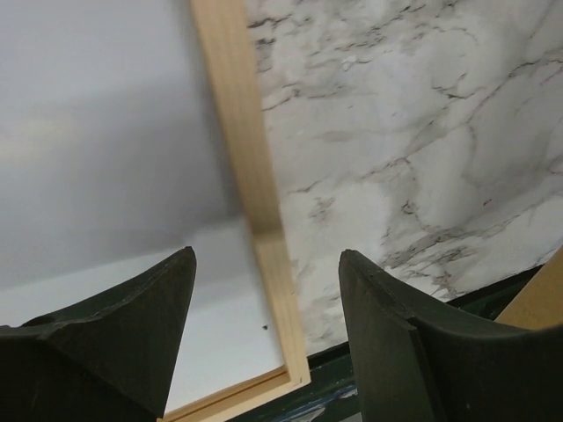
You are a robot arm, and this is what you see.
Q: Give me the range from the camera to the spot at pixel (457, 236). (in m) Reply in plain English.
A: The z-distance from the camera to the spot at pixel (457, 236) is 0.249 m.
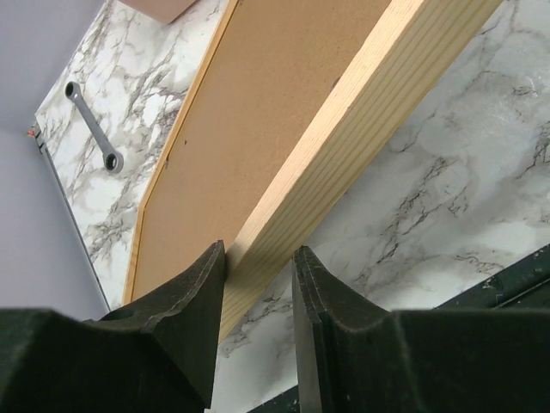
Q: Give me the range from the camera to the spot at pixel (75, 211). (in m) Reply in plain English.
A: The z-distance from the camera to the spot at pixel (75, 211) is 0.624 m.
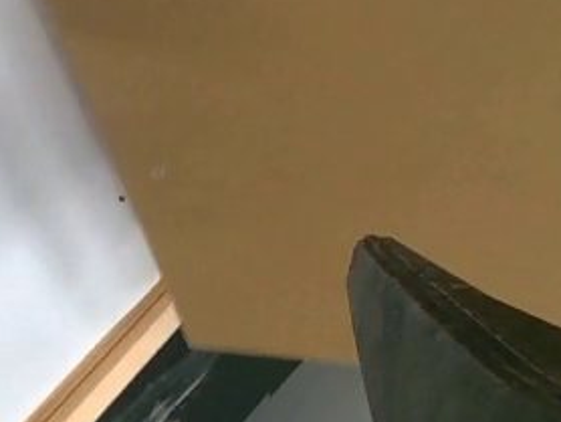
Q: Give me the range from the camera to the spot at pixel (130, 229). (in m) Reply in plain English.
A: The z-distance from the camera to the spot at pixel (130, 229) is 0.350 m.
